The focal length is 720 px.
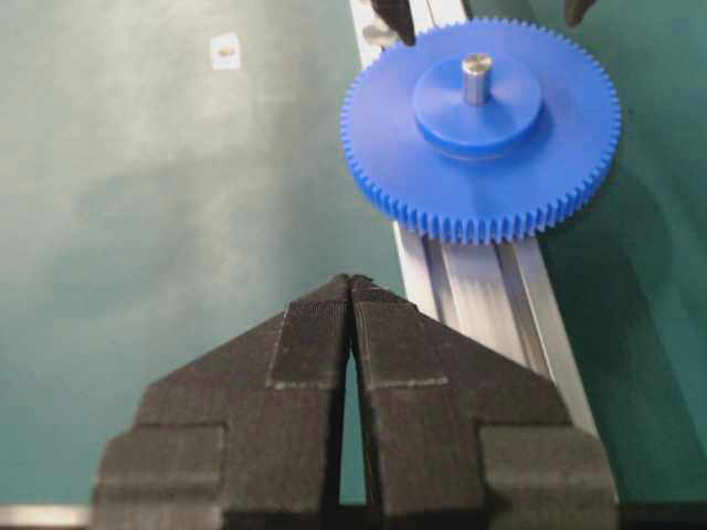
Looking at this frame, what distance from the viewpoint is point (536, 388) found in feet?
0.305

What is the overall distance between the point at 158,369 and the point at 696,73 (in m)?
0.311

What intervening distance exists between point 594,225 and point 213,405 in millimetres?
283

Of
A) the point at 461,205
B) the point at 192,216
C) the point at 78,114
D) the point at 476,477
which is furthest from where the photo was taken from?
the point at 78,114

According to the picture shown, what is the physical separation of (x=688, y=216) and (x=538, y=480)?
293 mm

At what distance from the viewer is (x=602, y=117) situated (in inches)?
11.72

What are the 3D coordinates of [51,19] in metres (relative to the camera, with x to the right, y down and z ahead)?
(-0.198, -0.171, 0.477)

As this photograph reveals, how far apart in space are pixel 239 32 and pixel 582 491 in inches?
16.31

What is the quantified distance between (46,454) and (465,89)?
0.790 feet

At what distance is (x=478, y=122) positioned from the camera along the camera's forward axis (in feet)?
0.974

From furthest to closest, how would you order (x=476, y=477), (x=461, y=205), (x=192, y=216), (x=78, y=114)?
(x=78, y=114)
(x=192, y=216)
(x=461, y=205)
(x=476, y=477)

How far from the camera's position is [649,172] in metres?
0.347

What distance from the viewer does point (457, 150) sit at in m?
0.298

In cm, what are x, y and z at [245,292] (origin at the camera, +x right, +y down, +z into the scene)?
(-5.0, 0.8, 34.5)

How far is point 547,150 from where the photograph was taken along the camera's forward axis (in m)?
0.295

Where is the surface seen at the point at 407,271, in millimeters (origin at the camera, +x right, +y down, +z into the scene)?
(26, -2, 323)

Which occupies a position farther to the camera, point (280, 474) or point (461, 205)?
point (461, 205)

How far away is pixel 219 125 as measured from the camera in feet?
1.326

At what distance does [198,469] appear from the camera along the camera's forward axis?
7.8cm

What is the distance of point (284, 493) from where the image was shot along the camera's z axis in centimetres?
7.7

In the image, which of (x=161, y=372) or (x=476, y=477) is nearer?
(x=476, y=477)

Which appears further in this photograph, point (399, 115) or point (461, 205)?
point (399, 115)

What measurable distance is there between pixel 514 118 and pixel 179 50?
0.782 feet
